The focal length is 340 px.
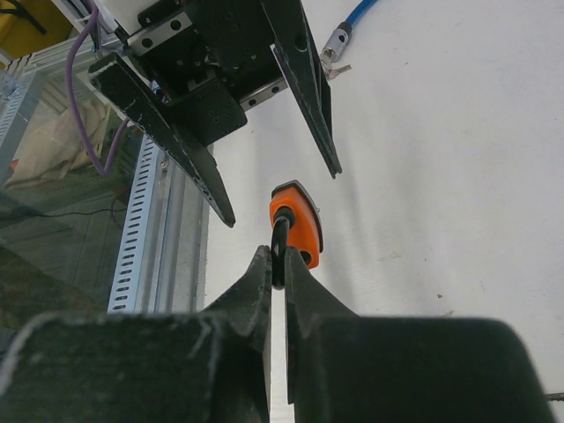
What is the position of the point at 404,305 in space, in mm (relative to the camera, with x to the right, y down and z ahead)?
(109, 82, 306)

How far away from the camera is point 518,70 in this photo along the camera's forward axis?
0.387m

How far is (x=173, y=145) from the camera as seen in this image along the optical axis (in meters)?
0.214

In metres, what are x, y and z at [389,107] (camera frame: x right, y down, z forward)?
(0.130, -0.130, 0.416)

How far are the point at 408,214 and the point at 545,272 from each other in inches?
4.79

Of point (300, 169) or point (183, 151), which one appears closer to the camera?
point (183, 151)

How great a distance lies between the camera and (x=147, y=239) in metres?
0.434

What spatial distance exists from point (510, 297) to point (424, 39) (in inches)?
13.66

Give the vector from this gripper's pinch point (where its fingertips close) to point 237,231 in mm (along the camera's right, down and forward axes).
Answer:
(-51, 2, 247)

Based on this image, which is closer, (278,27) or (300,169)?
(278,27)

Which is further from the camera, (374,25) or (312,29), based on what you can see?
(312,29)

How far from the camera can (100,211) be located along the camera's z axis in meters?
0.523

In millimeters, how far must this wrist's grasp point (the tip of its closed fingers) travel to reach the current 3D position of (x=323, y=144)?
90

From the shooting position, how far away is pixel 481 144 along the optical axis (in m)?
0.357

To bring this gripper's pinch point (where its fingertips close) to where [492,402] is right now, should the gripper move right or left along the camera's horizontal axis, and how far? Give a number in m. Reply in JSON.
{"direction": "right", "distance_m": 0.020}

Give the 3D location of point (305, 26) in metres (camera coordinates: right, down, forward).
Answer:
(0.012, -0.104, 0.190)

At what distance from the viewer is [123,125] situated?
54.0 centimetres

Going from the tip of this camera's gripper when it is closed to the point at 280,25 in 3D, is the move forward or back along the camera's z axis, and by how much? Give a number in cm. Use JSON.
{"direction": "forward", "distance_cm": 3.7}

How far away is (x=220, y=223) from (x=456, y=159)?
27.0 centimetres

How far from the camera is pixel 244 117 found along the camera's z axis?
25.7cm

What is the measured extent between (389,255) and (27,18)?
2.845 metres

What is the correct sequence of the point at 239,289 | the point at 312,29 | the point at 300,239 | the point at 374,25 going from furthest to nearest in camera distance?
the point at 312,29 > the point at 374,25 > the point at 300,239 > the point at 239,289

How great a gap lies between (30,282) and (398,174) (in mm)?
528

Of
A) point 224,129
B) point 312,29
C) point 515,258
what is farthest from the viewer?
point 312,29

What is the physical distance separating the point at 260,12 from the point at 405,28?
361mm

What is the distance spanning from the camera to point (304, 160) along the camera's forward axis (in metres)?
0.416

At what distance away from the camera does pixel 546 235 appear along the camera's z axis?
0.298m
